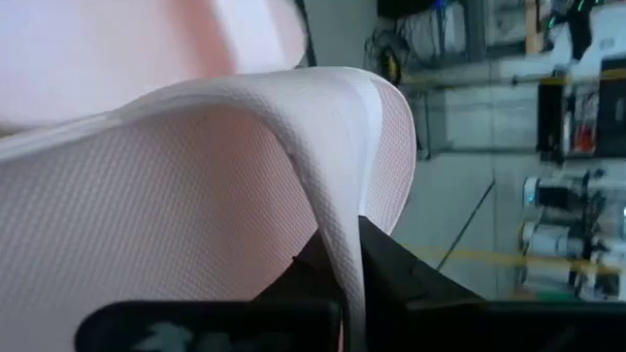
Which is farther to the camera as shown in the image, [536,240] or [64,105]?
[536,240]

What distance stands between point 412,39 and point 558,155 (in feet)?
4.046

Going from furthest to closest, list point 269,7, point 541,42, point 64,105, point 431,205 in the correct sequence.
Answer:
point 431,205
point 541,42
point 269,7
point 64,105

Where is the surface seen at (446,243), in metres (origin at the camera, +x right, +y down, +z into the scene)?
(1.286, 0.648, 3.229)

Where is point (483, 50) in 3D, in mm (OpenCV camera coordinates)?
(1082, -800, 2109)

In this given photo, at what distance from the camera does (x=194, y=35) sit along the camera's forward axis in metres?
0.224

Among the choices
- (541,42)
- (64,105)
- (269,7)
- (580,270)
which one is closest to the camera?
(64,105)

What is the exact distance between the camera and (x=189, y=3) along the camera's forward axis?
8.49 inches

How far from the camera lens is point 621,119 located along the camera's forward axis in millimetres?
1844

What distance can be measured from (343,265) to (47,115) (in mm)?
191

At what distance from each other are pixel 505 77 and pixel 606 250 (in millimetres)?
3982

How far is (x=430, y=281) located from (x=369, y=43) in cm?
219.6

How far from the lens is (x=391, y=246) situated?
82mm

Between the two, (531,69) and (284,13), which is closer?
(284,13)

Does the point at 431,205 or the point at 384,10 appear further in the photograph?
the point at 431,205

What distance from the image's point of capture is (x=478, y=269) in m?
4.003

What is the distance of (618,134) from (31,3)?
254.5cm

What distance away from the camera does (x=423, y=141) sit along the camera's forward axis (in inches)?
99.67

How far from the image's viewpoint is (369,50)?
6.786 feet

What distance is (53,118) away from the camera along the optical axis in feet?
0.589

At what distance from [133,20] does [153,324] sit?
22.7 cm

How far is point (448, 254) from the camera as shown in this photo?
326.5 cm

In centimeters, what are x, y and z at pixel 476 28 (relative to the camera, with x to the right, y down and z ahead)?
(102.6, -92.3, 207.3)
